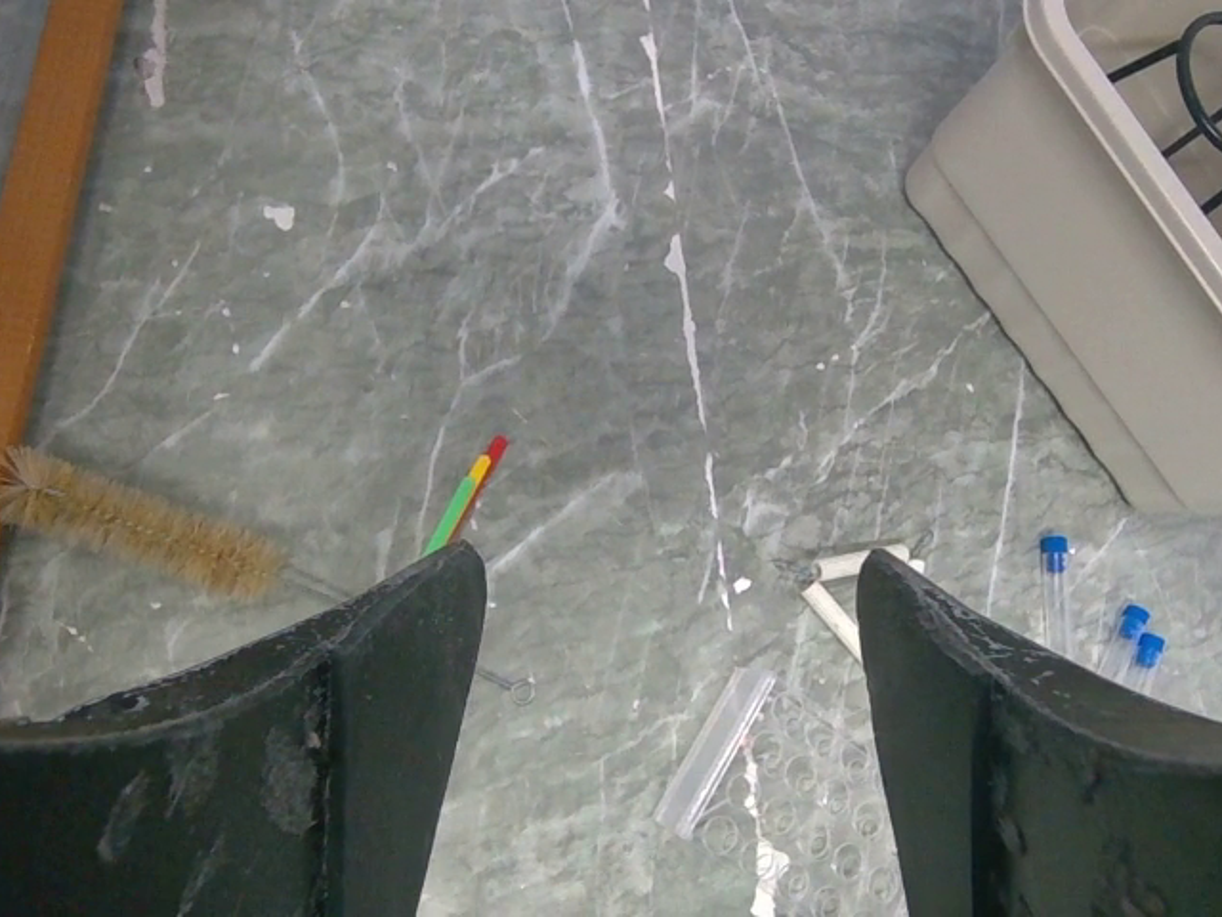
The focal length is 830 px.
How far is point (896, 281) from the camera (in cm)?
45.6
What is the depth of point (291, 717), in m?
0.080
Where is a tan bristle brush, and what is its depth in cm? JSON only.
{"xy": [48, 497], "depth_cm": 28.2}
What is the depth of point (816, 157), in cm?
45.4
